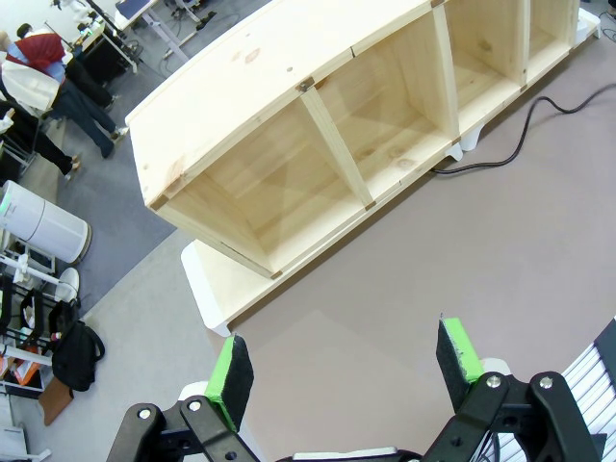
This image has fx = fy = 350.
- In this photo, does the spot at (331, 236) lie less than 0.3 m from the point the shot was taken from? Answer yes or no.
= No.
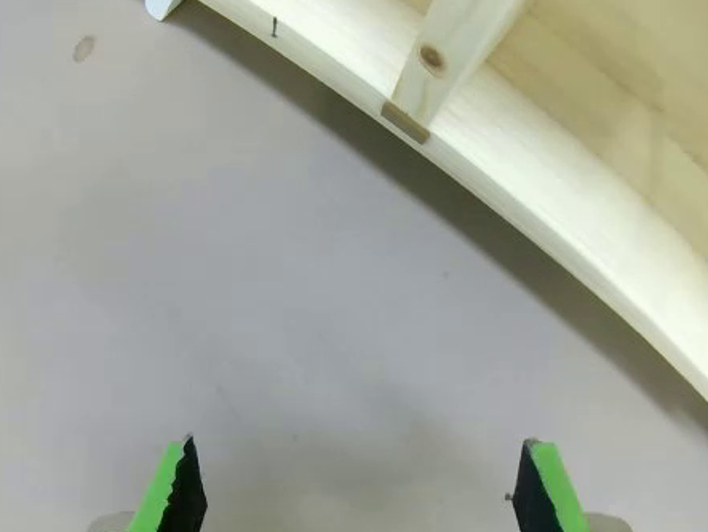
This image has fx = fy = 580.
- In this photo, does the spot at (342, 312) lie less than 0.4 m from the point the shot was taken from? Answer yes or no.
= Yes.
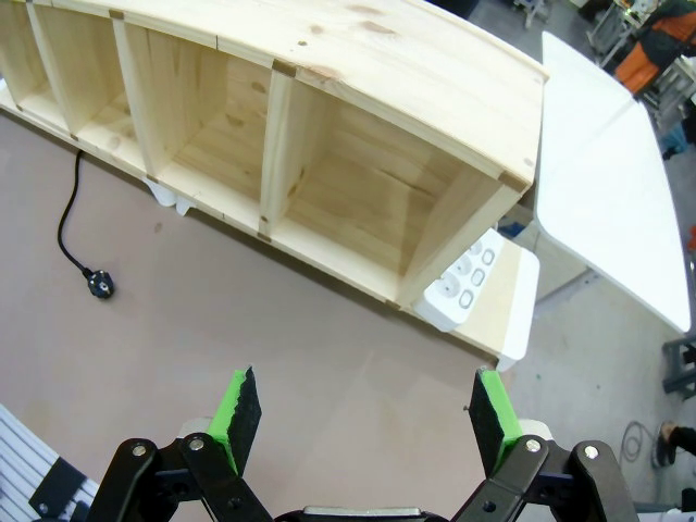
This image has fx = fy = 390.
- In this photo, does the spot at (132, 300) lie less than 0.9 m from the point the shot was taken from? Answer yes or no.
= Yes.
